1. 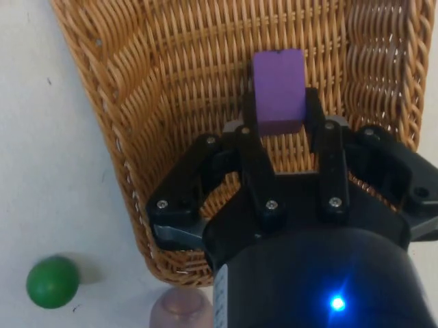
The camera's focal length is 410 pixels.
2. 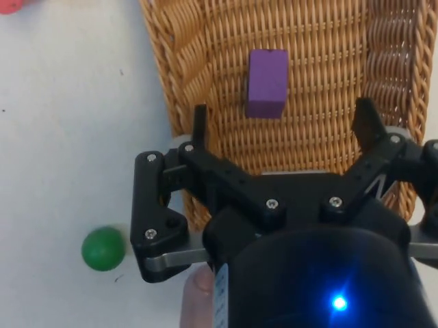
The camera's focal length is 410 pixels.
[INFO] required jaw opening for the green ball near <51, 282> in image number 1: 1.7 inches
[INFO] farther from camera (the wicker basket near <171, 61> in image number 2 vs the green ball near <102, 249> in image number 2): the green ball
